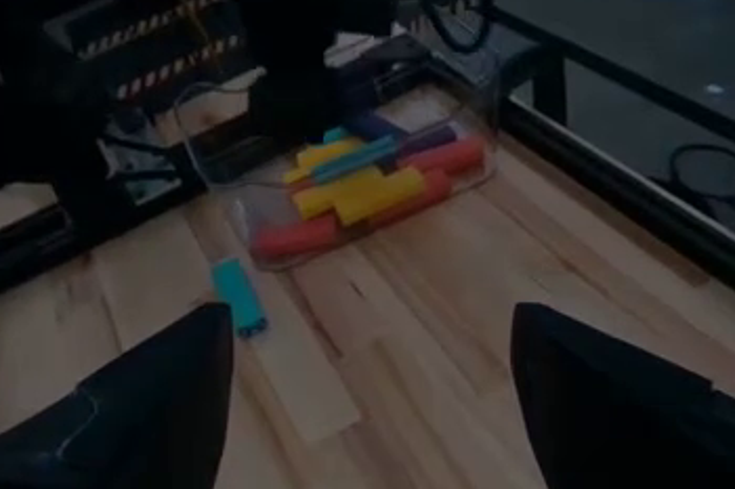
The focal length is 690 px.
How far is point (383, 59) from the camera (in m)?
0.745
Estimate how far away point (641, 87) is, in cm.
197.1
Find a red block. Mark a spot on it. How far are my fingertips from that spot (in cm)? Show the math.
Where the fingertips would meet: at (378, 332), depth ≈ 10.9 cm
Red block: at (295, 240), depth ≈ 56.9 cm
Forward = object depth − fingertip depth = 56.9 − 10.9 = 46.0 cm
Right of the fingertips ≈ -2.4 cm
Down from the fingertips ≈ 0.2 cm
Straight-line distance = √(forward² + right² + down²) = √(46.0² + (-2.4)² + 0.2²) = 46.1 cm
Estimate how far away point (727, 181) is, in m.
1.638
